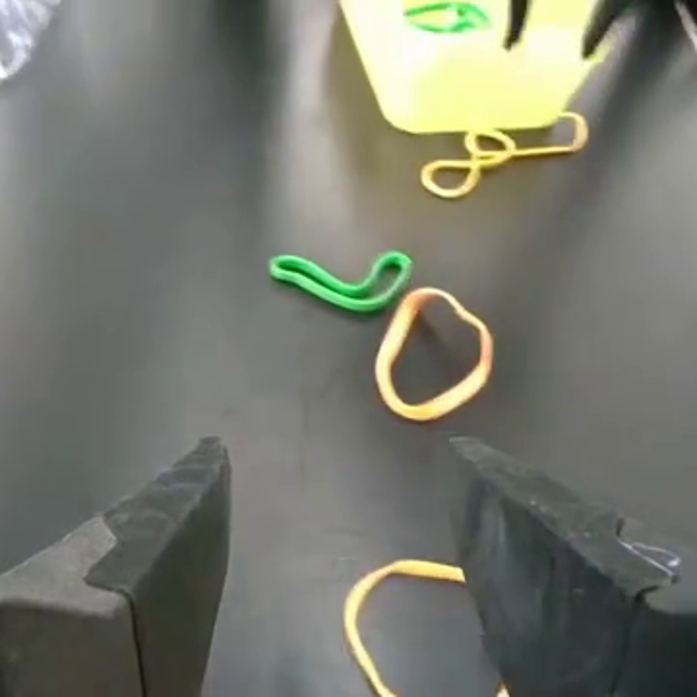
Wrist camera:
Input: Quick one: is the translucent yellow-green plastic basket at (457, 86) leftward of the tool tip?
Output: no
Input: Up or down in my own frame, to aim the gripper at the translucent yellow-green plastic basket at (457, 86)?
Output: You'd move up.
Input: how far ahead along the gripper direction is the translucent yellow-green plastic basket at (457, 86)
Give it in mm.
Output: Looks like 284 millimetres.
